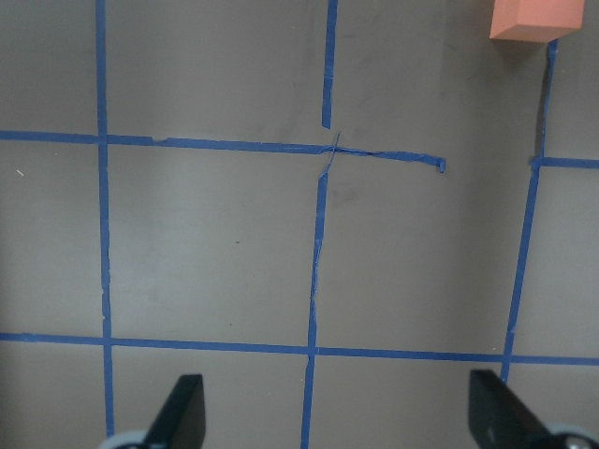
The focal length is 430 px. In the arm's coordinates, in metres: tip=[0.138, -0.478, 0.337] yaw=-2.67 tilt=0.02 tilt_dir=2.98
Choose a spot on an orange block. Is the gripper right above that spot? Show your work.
Orange block: pixel (533, 21)
Where the gripper would land: (310, 242)
Error right in the image ≈ 0.211 m
Error up in the image ≈ 0.216 m
Image right, in the arm's axes = (cos(yaw), sin(yaw)) = (cos(-2.67), sin(-2.67)) = (-0.891, -0.454)
Image up, in the arm's axes = (-sin(yaw), cos(yaw)) = (0.454, -0.891)
Move = error right * image right + error up * image up = 0.211 * (-0.891, -0.454) + 0.216 * (0.454, -0.891) = (-0.090, -0.288) m
Goal = tip + move = (0.138, -0.478) + (-0.090, -0.288) = (0.048, -0.766) m
Distance to move = sqrt((-0.090)^2 + (-0.288)^2) = 0.302 m
Lined up (within 0.02 m)? 0.302 >= 0.02, so no
